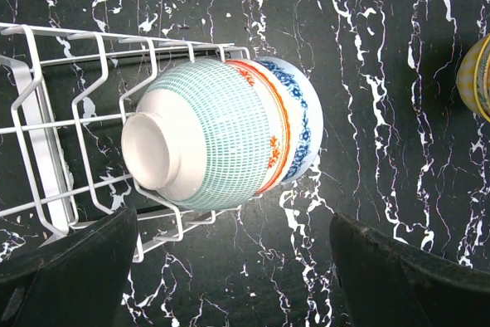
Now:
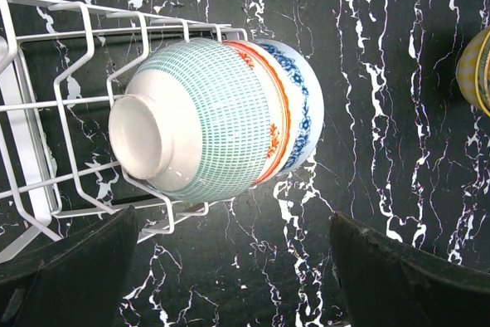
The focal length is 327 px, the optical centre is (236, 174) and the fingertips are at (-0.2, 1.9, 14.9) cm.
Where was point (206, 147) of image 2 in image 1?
[211, 159]
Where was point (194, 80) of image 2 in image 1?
[198, 98]
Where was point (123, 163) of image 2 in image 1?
[134, 176]
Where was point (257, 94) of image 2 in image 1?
[257, 108]
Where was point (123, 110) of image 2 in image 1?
[134, 127]
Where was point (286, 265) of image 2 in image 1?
[294, 272]
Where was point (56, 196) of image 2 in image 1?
[73, 208]
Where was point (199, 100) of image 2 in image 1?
[203, 115]
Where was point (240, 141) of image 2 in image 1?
[241, 152]
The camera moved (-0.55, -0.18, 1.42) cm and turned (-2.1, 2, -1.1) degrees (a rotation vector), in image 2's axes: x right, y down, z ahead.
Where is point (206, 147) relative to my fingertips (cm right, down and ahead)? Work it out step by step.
Match in image 1: (211, 159)
Lens distortion: small
Corrected for the turn = (211, 159) rotated by (2.1, -2, 1.1) degrees = (200, 146)
Shift in x = 200 - 206 = -6 px, too small to triangulate
Depth by eye ≈ 18.1 cm
Right of the camera = (x - centre x) * depth / focal length = (206 - 236) * 18.1 / 327 = -1.7 cm
Down from the camera = (y - centre y) * depth / focal length = (147 - 174) * 18.1 / 327 = -1.5 cm
Offset = (right, down, depth) - fingertips = (-1.7, -1.5, 18.1) - (-0.2, 1.9, 14.9) = (-1.5, -3.4, 3.2) cm
Would the fingertips close on that exact spot? no
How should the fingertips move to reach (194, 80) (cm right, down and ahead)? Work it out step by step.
Match in image 1: (198, 98)
Lens distortion: small
Corrected for the turn = (198, 98) rotated by (2.1, -2, 1.1) degrees = (188, 84)
Shift in x = 188 - 194 = -6 px, too small to triangulate
Depth by eye ≈ 17.7 cm
Right of the camera = (x - centre x) * depth / focal length = (194 - 236) * 17.7 / 327 = -2.3 cm
Down from the camera = (y - centre y) * depth / focal length = (80 - 174) * 17.7 / 327 = -5.1 cm
Offset = (right, down, depth) - fingertips = (-2.3, -5.1, 17.7) - (-0.2, 1.9, 14.9) = (-2.1, -7.0, 2.8) cm
Would the fingertips close on that exact spot? no
